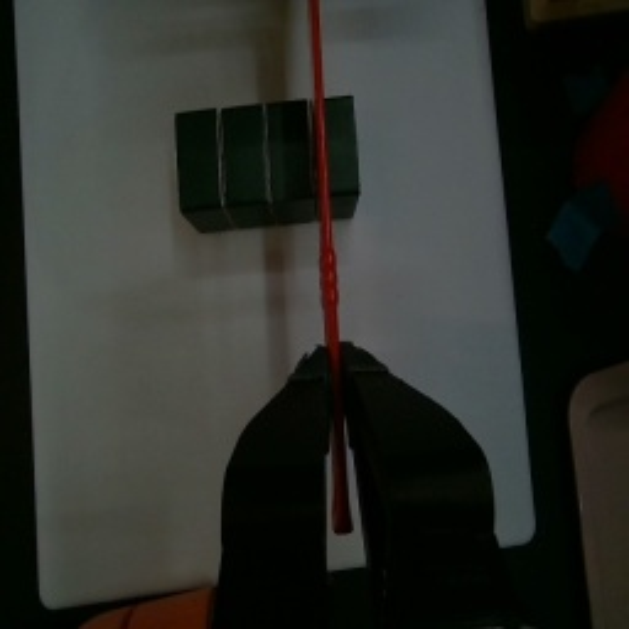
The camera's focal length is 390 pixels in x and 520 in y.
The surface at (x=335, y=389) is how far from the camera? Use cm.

It's 11.6 cm away.

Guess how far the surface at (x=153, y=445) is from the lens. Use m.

Roughly 0.198 m.

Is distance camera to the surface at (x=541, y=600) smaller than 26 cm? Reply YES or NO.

YES

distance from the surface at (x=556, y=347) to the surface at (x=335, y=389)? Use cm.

Just about 15.0 cm.

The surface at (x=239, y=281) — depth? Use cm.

About 20.1 cm.

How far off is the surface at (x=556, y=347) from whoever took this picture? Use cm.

Looks like 20.3 cm.

